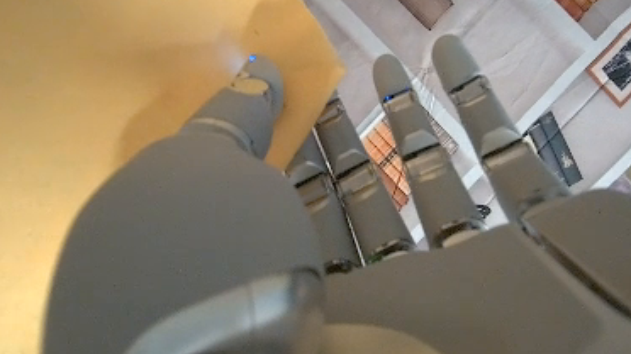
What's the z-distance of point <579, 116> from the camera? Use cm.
53.1 cm
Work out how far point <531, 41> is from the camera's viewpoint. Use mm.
536 mm
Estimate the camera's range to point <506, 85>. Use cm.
53.4 cm
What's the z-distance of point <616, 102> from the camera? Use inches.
21.0 in
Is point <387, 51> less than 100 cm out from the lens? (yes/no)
Yes
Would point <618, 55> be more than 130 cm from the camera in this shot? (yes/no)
No
